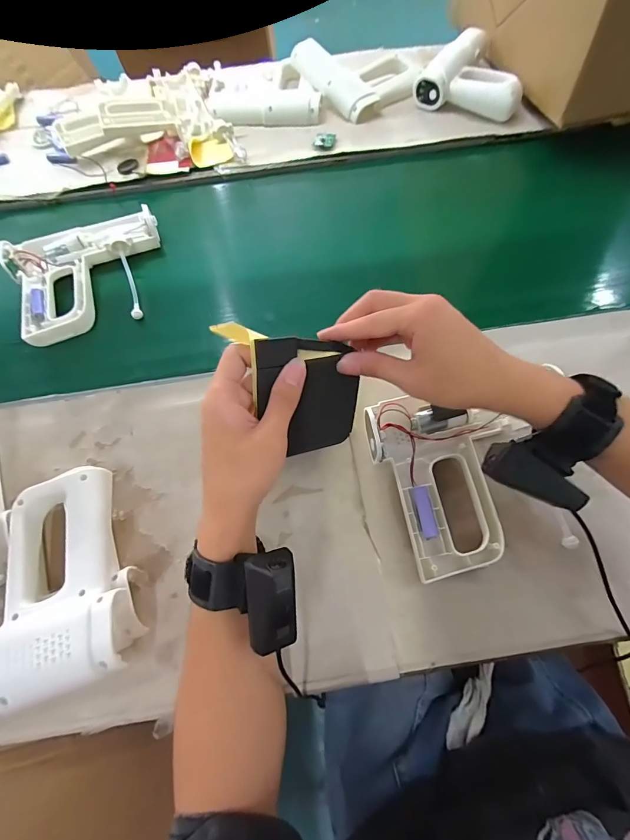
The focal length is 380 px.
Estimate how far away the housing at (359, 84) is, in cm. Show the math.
Edges: (290, 55), (417, 77)
Actual size ≈ 24.8 cm
Size in pixels = √((417 − 290)² + (77 − 55)²) = 129 px
Distance = focal length × actual size ÷ size in pixels = 380 × 24.8 ÷ 129 = 73.1 cm
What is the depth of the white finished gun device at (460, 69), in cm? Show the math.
Edges: (412, 88), (522, 88)
Actual size ≈ 20.3 cm
Size in pixels = 522 − 412 = 110 px
Distance = focal length × actual size ÷ size in pixels = 380 × 20.3 ÷ 110 = 70.1 cm
